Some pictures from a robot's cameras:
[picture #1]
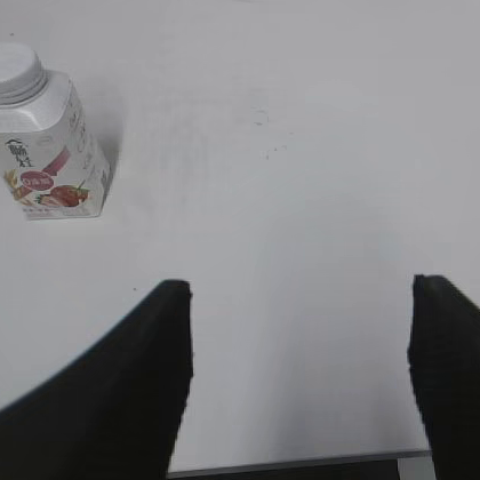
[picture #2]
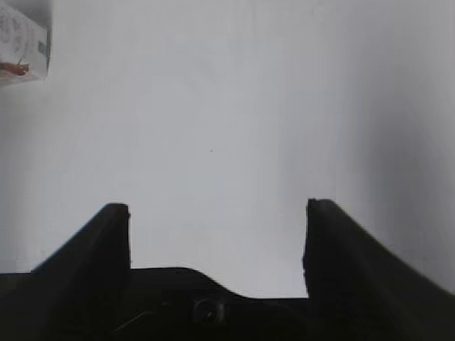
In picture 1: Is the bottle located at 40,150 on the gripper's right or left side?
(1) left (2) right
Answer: (1) left
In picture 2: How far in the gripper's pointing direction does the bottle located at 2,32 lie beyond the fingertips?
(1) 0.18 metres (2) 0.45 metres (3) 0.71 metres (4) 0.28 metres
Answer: (4) 0.28 metres
